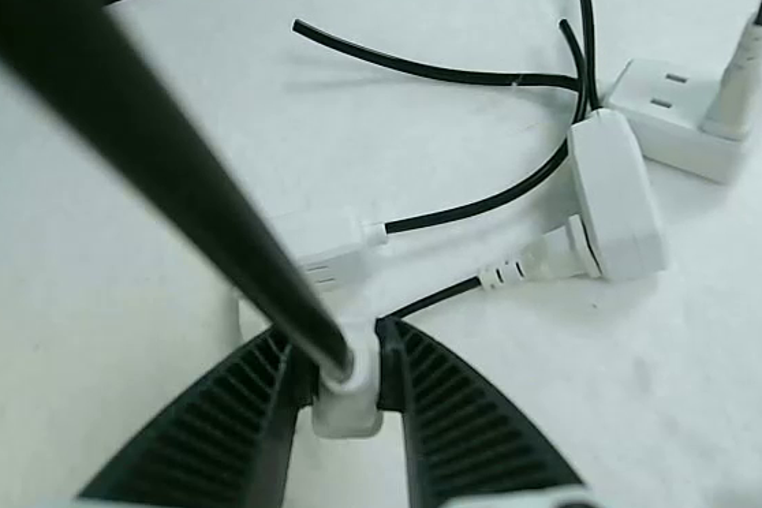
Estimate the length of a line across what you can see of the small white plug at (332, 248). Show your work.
Actual size ≈ 3.0 cm
Endpoints: (323, 209), (342, 286)
Size in the image = √((342 − 323)² + (286 − 209)²) = 79 px
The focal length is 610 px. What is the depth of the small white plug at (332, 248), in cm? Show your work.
Depth = focal length × actual size / size in the image = 610 × 3.0 / 79 = 23.2 cm
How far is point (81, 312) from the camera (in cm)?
24.9
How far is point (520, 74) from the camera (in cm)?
25.4
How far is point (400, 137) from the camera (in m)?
0.257
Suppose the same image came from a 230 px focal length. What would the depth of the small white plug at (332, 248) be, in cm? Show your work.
Depth = focal length × actual size / size in the image = 230 × 3.0 / 79 = 8.7 cm
